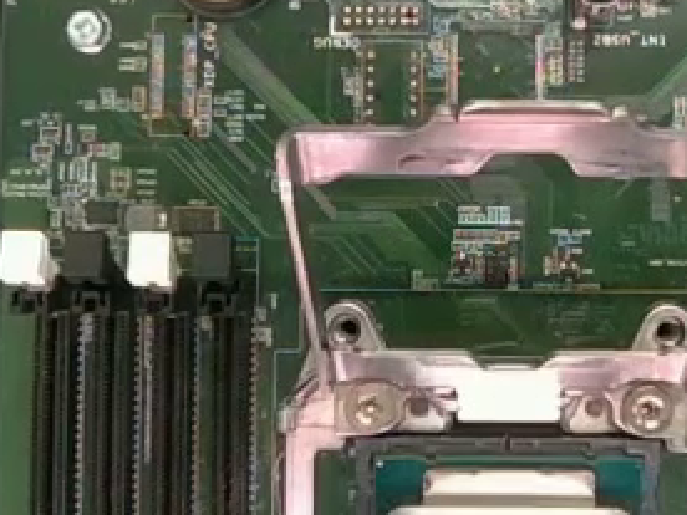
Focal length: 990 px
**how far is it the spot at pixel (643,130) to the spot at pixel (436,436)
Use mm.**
63

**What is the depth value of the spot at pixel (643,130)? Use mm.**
166

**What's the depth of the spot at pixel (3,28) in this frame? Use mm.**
180

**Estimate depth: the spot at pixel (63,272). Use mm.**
162

